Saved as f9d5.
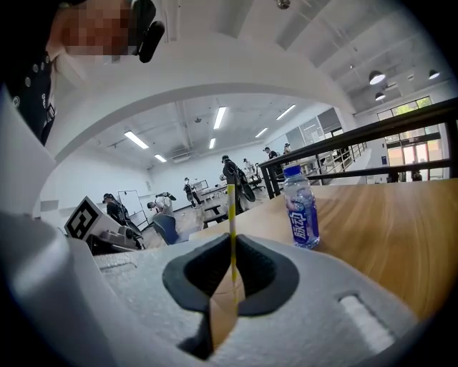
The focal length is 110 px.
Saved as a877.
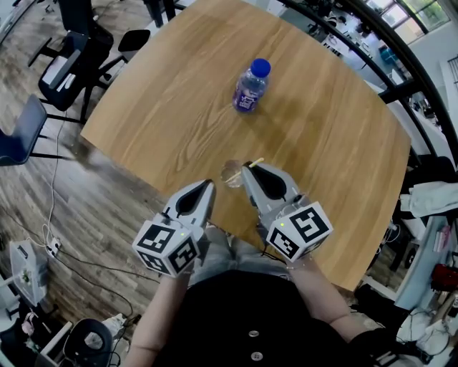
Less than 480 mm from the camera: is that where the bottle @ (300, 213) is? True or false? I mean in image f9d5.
true
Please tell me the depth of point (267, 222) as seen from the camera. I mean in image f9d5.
432 mm or so.
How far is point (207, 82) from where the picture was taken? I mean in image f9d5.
The depth is 1075 mm.
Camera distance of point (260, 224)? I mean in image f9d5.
Looks like 439 mm.
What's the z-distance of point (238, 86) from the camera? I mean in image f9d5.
Close to 1257 mm.
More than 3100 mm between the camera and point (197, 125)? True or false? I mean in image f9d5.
true
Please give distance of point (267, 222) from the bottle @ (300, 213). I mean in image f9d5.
Roughly 252 mm.
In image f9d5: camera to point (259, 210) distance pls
Its depth is about 581 mm.
